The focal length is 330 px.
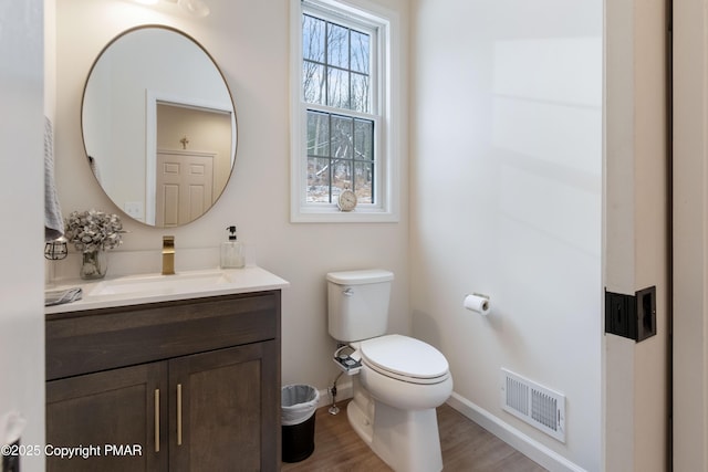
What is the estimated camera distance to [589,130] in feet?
4.52

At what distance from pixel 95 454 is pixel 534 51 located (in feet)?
7.68

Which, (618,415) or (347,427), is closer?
(618,415)

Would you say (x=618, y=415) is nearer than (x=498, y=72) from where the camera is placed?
Yes

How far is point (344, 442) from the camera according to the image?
67.4 inches

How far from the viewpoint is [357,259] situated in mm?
2152

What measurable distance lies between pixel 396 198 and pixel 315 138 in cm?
67

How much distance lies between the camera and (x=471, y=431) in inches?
71.1

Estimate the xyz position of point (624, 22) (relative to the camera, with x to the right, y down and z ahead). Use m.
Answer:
(0.45, -0.36, 0.56)

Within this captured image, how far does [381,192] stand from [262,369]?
145 centimetres

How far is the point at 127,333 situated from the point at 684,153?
147cm

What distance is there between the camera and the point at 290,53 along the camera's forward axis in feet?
6.21

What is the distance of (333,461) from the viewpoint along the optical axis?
1.58 meters

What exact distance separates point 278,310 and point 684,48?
132 centimetres

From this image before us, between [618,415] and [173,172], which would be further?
[173,172]

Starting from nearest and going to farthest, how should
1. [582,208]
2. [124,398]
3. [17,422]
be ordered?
[17,422] < [124,398] < [582,208]

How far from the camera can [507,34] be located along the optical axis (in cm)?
170

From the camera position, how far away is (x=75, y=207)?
142 centimetres

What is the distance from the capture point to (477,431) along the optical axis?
1.81 m

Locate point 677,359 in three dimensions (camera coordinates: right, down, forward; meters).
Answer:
(0.58, 0.22, 0.60)

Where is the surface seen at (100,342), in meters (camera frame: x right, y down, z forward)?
(-0.79, 0.33, 1.04)

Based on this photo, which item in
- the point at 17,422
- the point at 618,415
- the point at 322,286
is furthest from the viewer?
the point at 322,286

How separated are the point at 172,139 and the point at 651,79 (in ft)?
5.70
